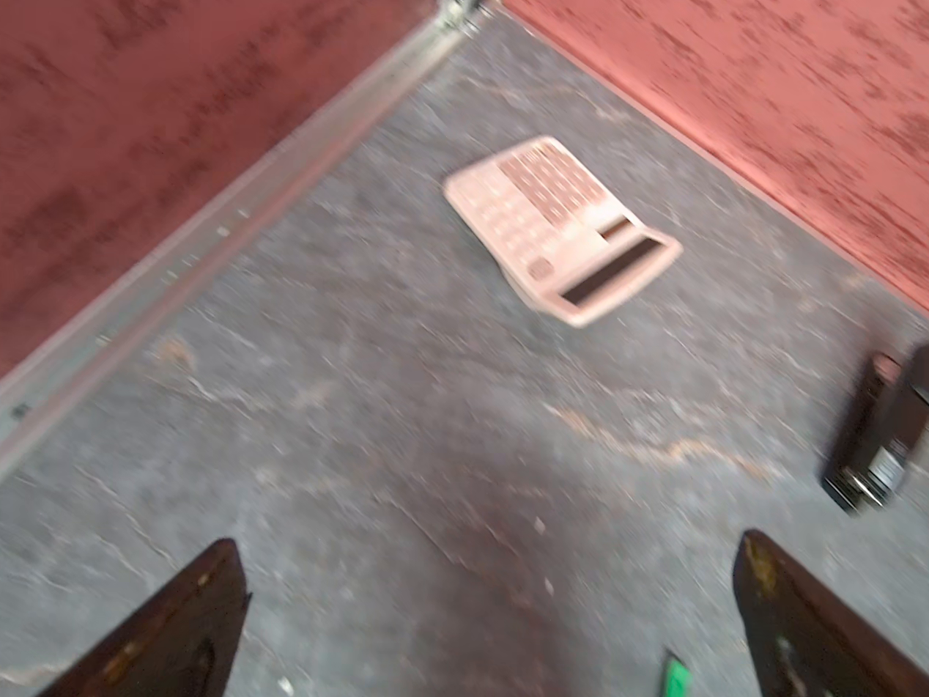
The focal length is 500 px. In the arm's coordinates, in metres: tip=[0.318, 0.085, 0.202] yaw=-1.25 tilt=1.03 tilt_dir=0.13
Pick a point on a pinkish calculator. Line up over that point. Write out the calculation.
Pinkish calculator: at (557, 229)
Where the gripper would land: (376, 577)
Offset right in the image ≈ 0.104 m
Offset up in the image ≈ 0.205 m
Image right, in the arm's axes = (cos(yaw), sin(yaw)) = (cos(-1.25), sin(-1.25)) = (0.315, -0.949)
Image up, in the arm's axes = (-sin(yaw), cos(yaw)) = (0.949, 0.315)
Move = offset right × image right + offset up × image up = 0.104 × (0.315, -0.949) + 0.205 × (0.949, 0.315) = (0.227, -0.034) m
New position = tip + move = (0.318, 0.085) + (0.227, -0.034) = (0.545, 0.051) m
Length of the move = √(0.227² + (-0.034)²) = 0.230 m
Lined up before moving (within 0.02 m)? 0.230 ≥ 0.02, so no
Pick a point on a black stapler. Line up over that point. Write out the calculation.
Black stapler: at (887, 431)
Where the gripper would land: (376, 577)
Offset right in the image ≈ 0.342 m
Offset up in the image ≈ 0.083 m
Image right, in the arm's axes = (cos(yaw), sin(yaw)) = (cos(-1.25), sin(-1.25)) = (0.315, -0.949)
Image up, in the arm's axes = (-sin(yaw), cos(yaw)) = (0.949, 0.315)
Move = offset right × image right + offset up × image up = 0.342 × (0.315, -0.949) + 0.083 × (0.949, 0.315) = (0.186, -0.298) m
New position = tip + move = (0.318, 0.085) + (0.186, -0.298) = (0.504, -0.213) m
Length of the move = √(0.186² + (-0.298)²) = 0.351 m
Lined up before moving (within 0.02 m)? 0.351 ≥ 0.02, so no
